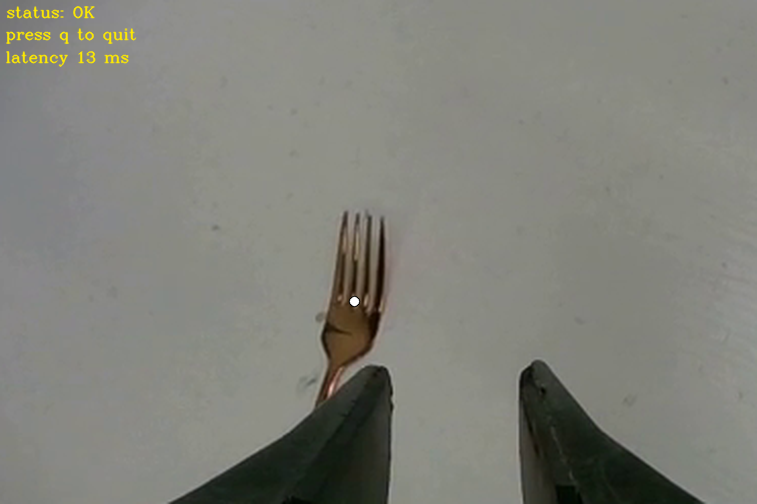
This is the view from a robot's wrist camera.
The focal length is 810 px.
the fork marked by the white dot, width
2.2 cm
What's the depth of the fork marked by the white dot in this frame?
32.6 cm
